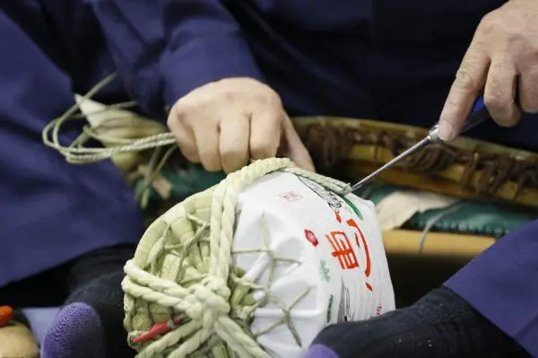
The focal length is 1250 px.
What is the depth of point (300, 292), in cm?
78.9
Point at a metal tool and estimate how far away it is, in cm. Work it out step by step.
Location: (428, 140)
Edge pixels: (342, 192), (485, 108)
Apparent size = √((485 − 342)² + (192 − 108)²) = 166 px
True size ≈ 12.5 cm
Distance = focal length × true size ÷ apparent size = 1250 × 12.5 ÷ 166 = 94.1 cm
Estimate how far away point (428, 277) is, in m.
1.089
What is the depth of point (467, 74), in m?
0.926
